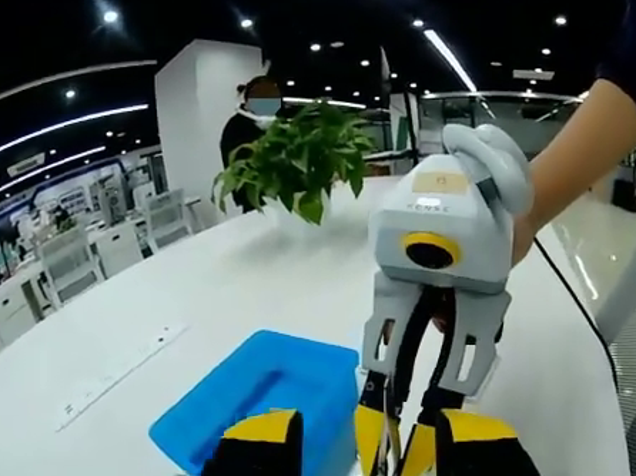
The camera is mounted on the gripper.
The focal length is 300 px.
Q: Tell me how far into the scene the point at [524, 113] sits, measured from the camera. [centimeters] Leave out the unit.
A: 447
Q: depth from camera for the point at [248, 136]
[centimeters] Leave out the unit.
A: 144
Q: How much depth separates the point at [234, 248] from the point at [554, 116]? [centimeters] Leave out the unit.
A: 332
Q: How far from the point at [554, 116] is the point at [248, 136]? [centimeters] Leave out the unit.
A: 582
Q: Any idea how far the point at [234, 248] is from the point at [524, 113]? [centimeters] Leave out the unit.
A: 604
Q: What's the range from the camera to the point at [348, 364]? [centimeters] Leave out the unit.
A: 23
